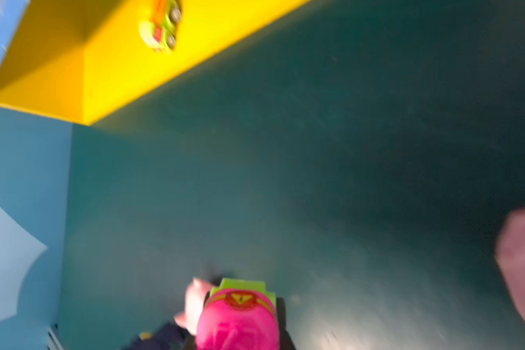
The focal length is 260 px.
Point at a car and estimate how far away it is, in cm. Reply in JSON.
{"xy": [160, 16], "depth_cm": 24.7}
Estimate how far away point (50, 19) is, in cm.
39.3
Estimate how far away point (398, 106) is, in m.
0.15
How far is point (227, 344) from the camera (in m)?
0.07
